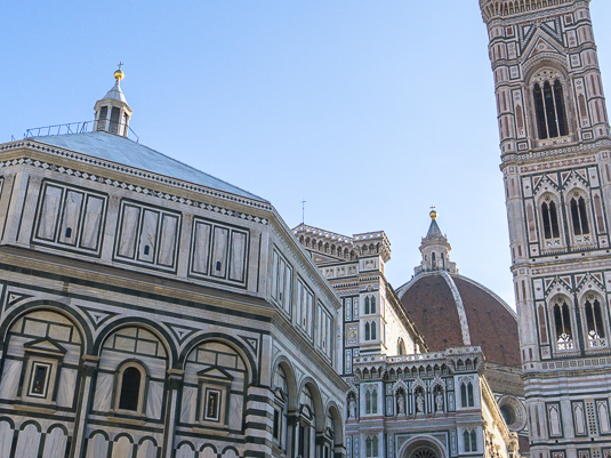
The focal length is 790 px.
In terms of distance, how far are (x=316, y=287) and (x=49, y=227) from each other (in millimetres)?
11430

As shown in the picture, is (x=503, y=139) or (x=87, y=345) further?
(x=503, y=139)

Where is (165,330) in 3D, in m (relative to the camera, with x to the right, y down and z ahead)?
(-4.16, 3.06, 23.29)

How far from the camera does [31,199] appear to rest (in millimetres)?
23992

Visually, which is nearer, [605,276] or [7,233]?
[7,233]

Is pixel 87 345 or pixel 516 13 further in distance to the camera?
pixel 516 13

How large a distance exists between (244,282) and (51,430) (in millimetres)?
7716

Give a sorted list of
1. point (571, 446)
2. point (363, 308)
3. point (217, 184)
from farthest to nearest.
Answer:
1. point (363, 308)
2. point (571, 446)
3. point (217, 184)

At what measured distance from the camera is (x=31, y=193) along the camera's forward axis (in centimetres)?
2407

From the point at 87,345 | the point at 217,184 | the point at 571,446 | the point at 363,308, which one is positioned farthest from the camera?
the point at 363,308

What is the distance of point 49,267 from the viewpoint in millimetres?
22747

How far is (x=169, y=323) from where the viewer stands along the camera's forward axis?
23476 millimetres

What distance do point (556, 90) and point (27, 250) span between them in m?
53.7

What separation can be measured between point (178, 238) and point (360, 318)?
38169mm

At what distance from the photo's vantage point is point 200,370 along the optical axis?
2334 centimetres

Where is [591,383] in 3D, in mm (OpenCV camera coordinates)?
(20118, 10935, 54340)

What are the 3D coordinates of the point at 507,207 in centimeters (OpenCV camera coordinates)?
(1606, -160, 6236)

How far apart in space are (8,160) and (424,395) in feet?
127

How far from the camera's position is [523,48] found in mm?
69036

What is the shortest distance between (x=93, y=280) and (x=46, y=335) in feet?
6.80

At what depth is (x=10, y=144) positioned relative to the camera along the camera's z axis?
81.6 feet

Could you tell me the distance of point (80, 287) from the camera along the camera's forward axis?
23.0 meters

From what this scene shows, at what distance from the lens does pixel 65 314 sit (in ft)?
73.9
